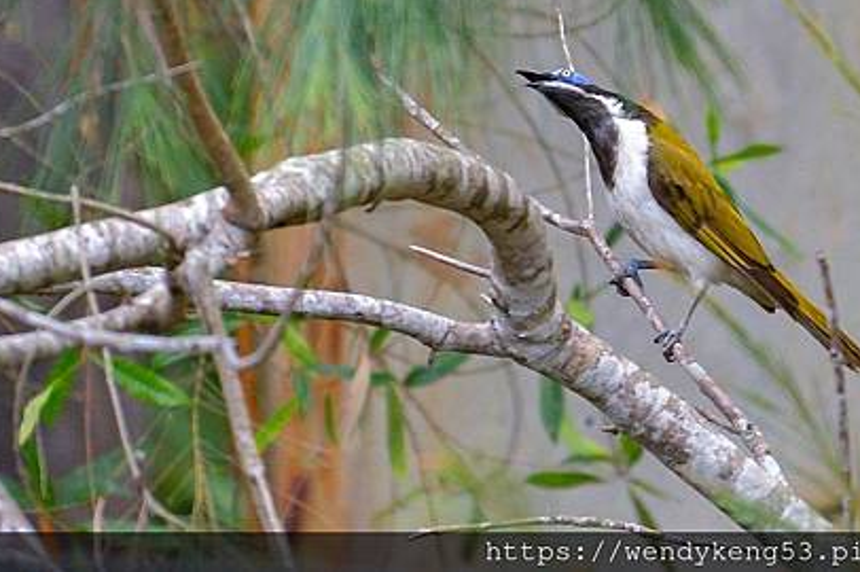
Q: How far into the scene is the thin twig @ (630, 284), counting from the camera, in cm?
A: 193.0 cm
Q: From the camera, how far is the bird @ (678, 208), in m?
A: 2.226 m
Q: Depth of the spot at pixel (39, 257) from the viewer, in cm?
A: 152.9 cm
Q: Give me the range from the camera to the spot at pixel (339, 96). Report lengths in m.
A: 1.507 m
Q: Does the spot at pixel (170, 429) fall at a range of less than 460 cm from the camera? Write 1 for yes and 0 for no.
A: 1
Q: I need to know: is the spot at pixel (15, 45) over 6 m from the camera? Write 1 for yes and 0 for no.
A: 0
